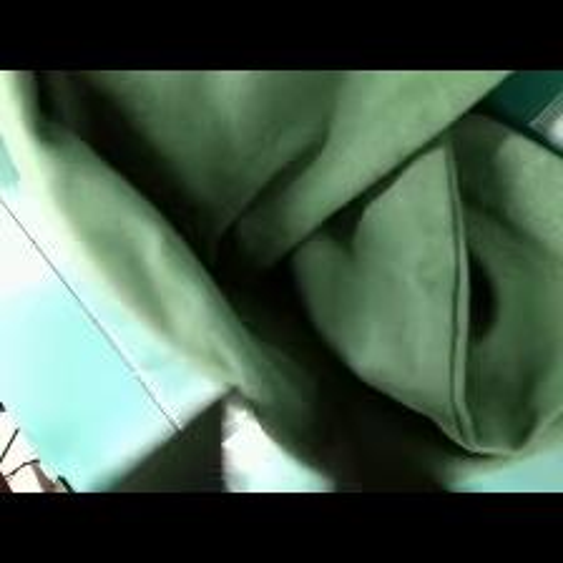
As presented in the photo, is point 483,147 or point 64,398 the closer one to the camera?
point 483,147

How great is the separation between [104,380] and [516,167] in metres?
0.295

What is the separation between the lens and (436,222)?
0.478 feet

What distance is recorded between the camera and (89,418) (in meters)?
0.406

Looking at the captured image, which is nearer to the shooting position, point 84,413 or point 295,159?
point 295,159

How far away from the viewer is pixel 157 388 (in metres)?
0.346

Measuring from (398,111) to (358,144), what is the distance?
0.040ft

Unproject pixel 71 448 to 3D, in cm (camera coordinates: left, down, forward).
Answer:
(13.2, 10.4, 43.9)

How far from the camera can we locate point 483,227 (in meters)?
0.151

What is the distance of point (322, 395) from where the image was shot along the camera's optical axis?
14.8 cm

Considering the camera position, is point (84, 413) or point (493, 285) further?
point (84, 413)

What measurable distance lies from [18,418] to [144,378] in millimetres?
192

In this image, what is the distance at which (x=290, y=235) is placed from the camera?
16.3cm

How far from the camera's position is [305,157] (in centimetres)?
15.7

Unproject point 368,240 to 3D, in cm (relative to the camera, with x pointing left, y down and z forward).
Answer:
(-3.3, -2.0, 15.6)

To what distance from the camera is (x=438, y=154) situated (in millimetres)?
146

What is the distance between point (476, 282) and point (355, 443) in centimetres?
6.0

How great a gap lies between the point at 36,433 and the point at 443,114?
423 mm

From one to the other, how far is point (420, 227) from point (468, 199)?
0.055 ft

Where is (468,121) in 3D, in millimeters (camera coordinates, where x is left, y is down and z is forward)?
(-58, -49, 148)

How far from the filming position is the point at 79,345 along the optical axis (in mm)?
387
